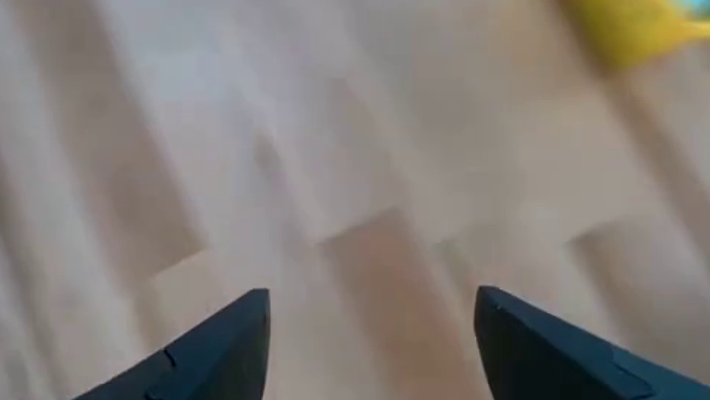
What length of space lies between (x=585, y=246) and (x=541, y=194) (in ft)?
0.088

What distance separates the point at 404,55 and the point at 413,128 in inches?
1.31

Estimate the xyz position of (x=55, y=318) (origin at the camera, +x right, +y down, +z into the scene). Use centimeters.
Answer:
(-13.0, 5.1, 19.6)

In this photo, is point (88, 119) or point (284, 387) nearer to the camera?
point (284, 387)

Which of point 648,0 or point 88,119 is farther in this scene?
point 88,119

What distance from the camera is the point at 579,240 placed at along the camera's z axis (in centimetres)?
19.6

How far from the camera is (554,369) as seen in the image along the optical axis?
0.243ft

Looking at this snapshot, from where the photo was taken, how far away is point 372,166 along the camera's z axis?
20.4 centimetres

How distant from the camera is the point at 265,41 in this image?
214 millimetres

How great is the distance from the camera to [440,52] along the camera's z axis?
21.1 centimetres

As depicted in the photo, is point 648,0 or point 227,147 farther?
point 227,147

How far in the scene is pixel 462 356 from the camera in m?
0.190

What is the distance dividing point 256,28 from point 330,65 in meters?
0.038

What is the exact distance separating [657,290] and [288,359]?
150mm

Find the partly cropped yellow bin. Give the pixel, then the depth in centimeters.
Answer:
[647, 6], 17.4 centimeters

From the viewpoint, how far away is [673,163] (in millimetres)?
200

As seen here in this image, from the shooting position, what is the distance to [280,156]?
20.5 centimetres

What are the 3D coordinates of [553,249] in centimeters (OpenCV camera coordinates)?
(8.0, 2.0, 19.6)
